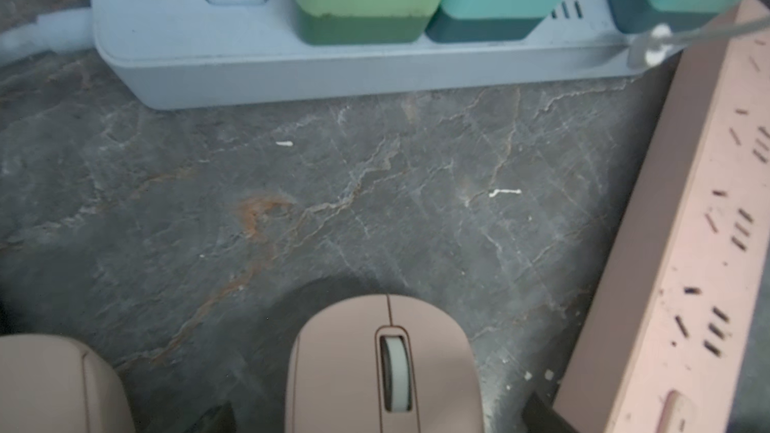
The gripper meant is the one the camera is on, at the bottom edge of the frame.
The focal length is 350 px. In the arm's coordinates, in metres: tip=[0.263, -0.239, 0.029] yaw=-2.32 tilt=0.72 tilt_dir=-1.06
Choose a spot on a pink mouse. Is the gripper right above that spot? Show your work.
Pink mouse: pixel (383, 411)
Where the gripper would land: (377, 420)
Offset right in the picture ≈ 0.000 m
Offset up in the picture ≈ 0.004 m
Picture right, in the arm's axes = (cos(yaw), sin(yaw)) = (cos(-2.32), sin(-2.32)) = (-0.681, -0.732)
Picture up, in the arm's axes = (-sin(yaw), cos(yaw)) = (0.732, -0.681)
Move = offset right × picture right + offset up × picture up = 0.000 × (-0.681, -0.732) + 0.004 × (0.732, -0.681) = (0.003, -0.003) m
Target = tip + move = (0.263, -0.239) + (0.003, -0.003) = (0.266, -0.242) m
Distance to move = √(0.003² + (-0.003)²) = 0.004 m
Lined up (within 0.02 m)? 0.004 < 0.02, so yes
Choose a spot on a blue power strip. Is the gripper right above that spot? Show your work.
Blue power strip: pixel (368, 70)
Where the gripper would land: (377, 420)
Offset right in the picture ≈ -0.002 m
Offset up in the picture ≈ 0.103 m
Picture right, in the arm's axes = (cos(yaw), sin(yaw)) = (cos(-2.32), sin(-2.32)) = (-0.681, -0.732)
Picture up, in the arm's axes = (-sin(yaw), cos(yaw)) = (0.732, -0.681)
Move = offset right × picture right + offset up × picture up = -0.002 × (-0.681, -0.732) + 0.103 × (0.732, -0.681) = (0.077, -0.069) m
Target = tip + move = (0.263, -0.239) + (0.077, -0.069) = (0.340, -0.308) m
Distance to move = √(0.077² + (-0.069)²) = 0.103 m
Lined up (within 0.02 m)? 0.103 ≥ 0.02, so no
